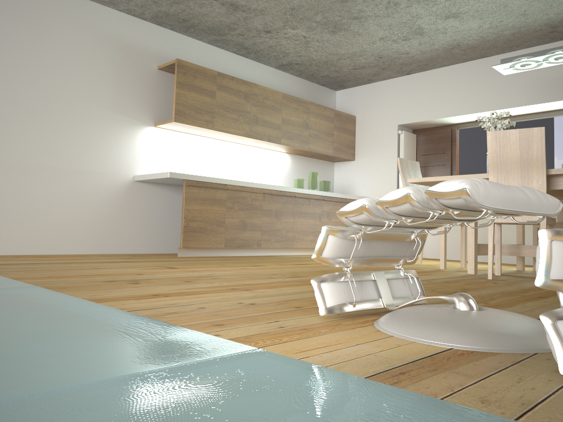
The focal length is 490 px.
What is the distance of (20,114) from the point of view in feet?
13.9

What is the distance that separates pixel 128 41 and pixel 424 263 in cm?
379

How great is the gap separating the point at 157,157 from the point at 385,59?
303 cm

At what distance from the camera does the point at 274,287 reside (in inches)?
95.5

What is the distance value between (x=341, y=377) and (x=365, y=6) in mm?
4363

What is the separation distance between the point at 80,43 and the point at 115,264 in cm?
236

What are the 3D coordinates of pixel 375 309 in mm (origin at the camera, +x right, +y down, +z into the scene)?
(324, 387, 1674)

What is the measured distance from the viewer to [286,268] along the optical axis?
3.69 meters

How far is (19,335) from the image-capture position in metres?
1.20

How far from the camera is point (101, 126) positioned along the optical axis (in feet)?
15.7

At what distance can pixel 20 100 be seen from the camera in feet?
13.9

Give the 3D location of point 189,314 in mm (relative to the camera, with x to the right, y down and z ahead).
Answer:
(-297, 381, 1569)

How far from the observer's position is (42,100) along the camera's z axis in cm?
438

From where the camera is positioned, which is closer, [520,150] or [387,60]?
[520,150]

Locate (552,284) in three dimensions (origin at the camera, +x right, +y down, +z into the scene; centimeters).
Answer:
(56, 18, 101)

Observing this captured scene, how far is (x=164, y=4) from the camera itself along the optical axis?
475 centimetres

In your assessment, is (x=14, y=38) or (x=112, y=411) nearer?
(x=112, y=411)

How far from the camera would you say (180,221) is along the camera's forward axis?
539 centimetres

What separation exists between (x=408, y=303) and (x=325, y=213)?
459 cm

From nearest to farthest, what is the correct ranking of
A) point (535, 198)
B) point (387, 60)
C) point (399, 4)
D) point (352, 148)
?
point (535, 198)
point (399, 4)
point (387, 60)
point (352, 148)

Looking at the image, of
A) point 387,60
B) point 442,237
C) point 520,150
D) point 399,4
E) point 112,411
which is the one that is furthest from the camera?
point 387,60

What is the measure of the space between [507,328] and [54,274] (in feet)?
7.61

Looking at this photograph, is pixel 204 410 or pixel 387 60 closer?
pixel 204 410
